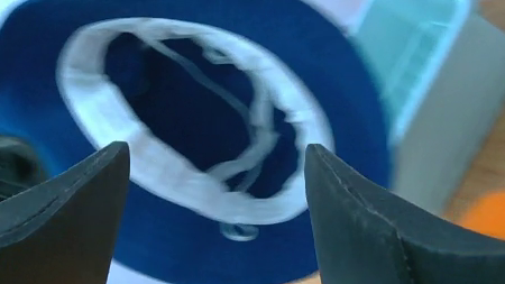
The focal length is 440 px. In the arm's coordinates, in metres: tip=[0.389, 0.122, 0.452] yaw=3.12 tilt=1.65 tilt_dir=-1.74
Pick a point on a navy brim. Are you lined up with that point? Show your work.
Navy brim: at (25, 104)
Going straight down, the gripper lands: right of the image
Gap right in the image ≈ -0.119 m
Gap up in the image ≈ 0.100 m
Image right, in the arm's axes = (cos(yaw), sin(yaw)) = (cos(3.12), sin(3.12)) = (-1.000, 0.022)
Image up, in the arm's axes = (-sin(yaw), cos(yaw)) = (-0.022, -1.000)
Move = gap right × image right + gap up × image up = -0.119 × (-1.000, 0.022) + 0.100 × (-0.022, -1.000) = (0.117, -0.103) m
New position = tip + move = (0.389, 0.122) + (0.117, -0.103) = (0.506, 0.019) m
Distance to move = √(0.117² + (-0.103)²) = 0.156 m
Lined up (within 0.02 m)? 0.156 ≥ 0.02, so no
